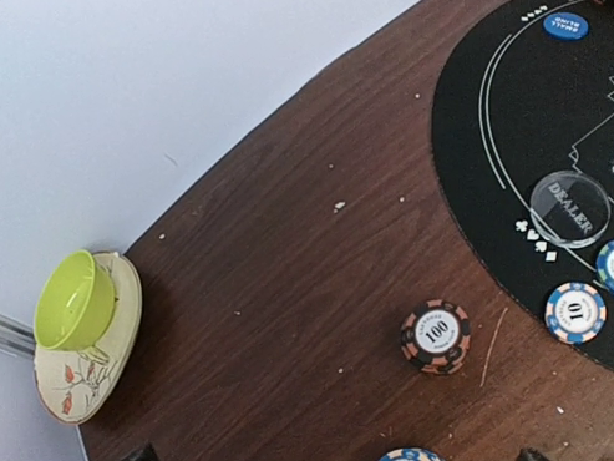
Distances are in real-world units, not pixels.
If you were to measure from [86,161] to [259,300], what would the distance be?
24.5cm

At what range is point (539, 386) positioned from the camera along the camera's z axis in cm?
21.8

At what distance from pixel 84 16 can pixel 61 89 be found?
0.07 metres

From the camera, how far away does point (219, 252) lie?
1.311 ft

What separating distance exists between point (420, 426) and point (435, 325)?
0.225 ft

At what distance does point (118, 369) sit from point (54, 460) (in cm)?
16.3

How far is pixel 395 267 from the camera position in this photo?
307 mm

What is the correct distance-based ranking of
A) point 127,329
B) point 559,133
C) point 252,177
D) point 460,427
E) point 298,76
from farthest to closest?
point 298,76 > point 252,177 > point 127,329 > point 559,133 > point 460,427

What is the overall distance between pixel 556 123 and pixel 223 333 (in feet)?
1.10

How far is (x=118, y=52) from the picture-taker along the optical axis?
0.36 meters

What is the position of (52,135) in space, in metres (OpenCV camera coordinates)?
(-0.259, -0.100, 0.369)

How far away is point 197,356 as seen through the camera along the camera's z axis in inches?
13.73

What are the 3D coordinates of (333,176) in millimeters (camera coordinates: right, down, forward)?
(24, -50, 382)

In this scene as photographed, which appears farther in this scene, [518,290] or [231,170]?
[231,170]

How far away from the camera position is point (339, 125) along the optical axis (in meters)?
0.41

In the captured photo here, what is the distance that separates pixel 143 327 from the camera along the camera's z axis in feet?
1.31

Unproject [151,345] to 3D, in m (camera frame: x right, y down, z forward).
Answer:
(-0.154, 0.110, 0.382)

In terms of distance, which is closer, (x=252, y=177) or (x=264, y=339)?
(x=264, y=339)

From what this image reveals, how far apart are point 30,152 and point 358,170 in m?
0.33

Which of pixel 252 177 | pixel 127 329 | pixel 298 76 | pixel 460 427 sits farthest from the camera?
pixel 298 76

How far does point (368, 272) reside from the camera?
316mm

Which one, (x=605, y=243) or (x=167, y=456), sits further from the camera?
(x=167, y=456)

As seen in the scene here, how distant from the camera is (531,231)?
0.881 ft
